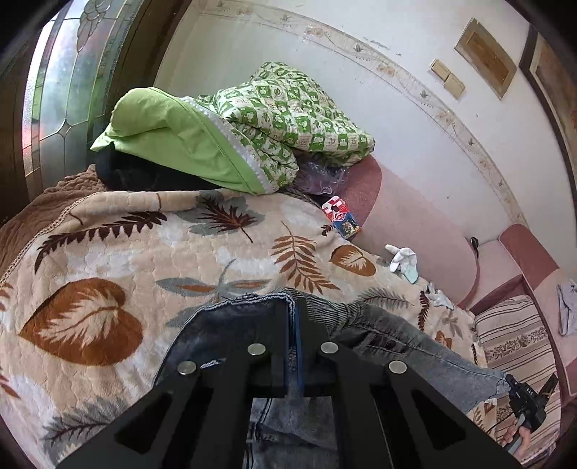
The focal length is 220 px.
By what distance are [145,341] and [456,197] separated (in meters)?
1.137

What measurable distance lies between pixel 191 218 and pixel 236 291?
154 millimetres

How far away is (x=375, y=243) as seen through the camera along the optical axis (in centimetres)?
61.9

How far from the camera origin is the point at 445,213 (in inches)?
32.54

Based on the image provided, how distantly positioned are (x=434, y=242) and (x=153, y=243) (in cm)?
77.6

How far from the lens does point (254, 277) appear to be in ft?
1.099

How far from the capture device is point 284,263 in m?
0.381

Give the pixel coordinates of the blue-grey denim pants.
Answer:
[396, 336]

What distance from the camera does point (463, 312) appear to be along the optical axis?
699mm

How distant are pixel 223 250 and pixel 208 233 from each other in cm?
4.2

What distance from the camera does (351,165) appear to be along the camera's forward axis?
2.049 feet

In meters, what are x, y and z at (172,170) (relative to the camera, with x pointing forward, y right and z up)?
(0.345, -0.207, 0.141)

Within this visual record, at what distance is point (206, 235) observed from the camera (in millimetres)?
348

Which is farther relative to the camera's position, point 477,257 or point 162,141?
point 477,257

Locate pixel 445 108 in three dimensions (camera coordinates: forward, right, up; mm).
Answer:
(572, 620, 550)

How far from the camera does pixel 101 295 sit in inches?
7.12

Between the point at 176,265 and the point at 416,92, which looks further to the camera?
the point at 416,92

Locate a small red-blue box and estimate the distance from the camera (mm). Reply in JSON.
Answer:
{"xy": [340, 217], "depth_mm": 593}

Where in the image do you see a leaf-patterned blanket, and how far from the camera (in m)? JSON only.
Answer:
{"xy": [108, 259], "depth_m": 0.217}
